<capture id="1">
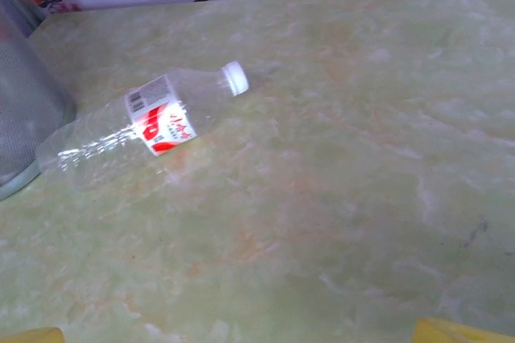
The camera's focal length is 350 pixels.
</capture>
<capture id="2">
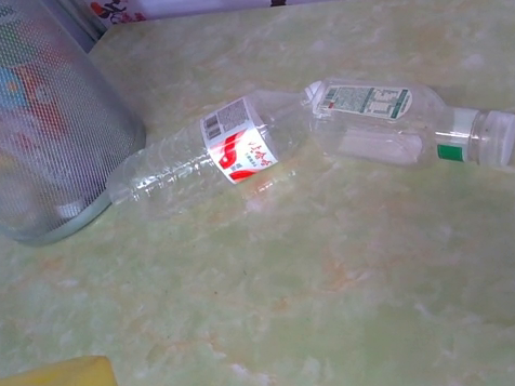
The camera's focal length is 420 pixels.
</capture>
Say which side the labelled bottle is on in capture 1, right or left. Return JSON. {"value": "left"}
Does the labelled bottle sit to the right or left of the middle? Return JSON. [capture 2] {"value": "right"}
